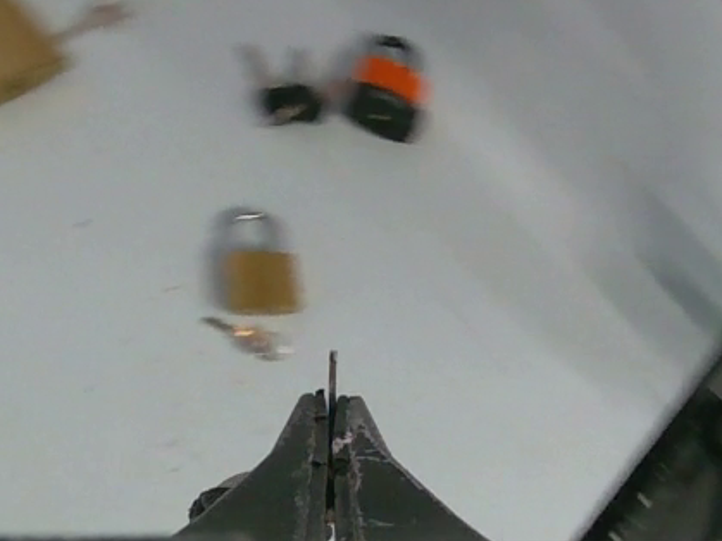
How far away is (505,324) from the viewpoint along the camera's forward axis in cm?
44.0

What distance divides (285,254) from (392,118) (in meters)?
0.11

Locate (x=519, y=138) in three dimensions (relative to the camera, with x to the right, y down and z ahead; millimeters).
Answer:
(105, -87, 502)

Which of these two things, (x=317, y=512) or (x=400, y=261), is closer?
(x=317, y=512)

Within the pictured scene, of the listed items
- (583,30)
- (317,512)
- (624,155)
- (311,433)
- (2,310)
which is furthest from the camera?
(583,30)

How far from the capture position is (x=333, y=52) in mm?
469

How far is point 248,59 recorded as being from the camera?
1.451 feet

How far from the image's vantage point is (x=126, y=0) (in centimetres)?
42.5

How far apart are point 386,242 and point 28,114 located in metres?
0.20

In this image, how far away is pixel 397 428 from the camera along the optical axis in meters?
0.39

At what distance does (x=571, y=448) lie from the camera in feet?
1.40

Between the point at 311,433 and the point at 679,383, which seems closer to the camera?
the point at 311,433

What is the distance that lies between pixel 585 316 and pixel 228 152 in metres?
0.24

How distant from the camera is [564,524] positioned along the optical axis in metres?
0.41

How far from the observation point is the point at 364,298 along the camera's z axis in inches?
16.13

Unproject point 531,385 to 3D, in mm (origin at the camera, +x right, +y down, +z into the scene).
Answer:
(99, 67, 431)

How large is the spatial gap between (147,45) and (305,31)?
10.0 cm

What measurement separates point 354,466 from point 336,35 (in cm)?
41.2

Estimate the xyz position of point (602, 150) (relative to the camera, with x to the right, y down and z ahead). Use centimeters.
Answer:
(16.8, -8.3, 52.8)

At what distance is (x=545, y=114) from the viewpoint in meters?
0.52

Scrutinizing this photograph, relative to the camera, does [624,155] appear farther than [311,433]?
Yes

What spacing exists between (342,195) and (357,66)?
0.308 ft

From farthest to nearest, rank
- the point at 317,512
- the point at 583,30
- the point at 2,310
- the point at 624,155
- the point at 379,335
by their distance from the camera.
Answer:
the point at 583,30 > the point at 624,155 > the point at 379,335 > the point at 2,310 > the point at 317,512
